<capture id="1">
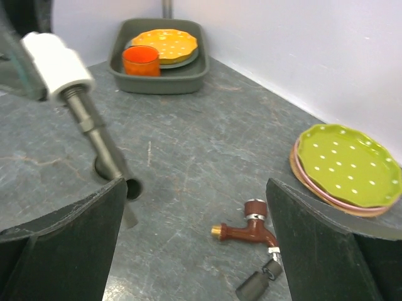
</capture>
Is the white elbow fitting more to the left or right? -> left
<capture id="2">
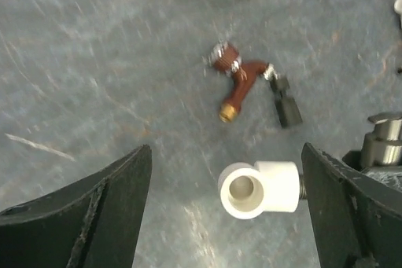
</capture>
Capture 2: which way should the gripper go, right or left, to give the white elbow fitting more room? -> left
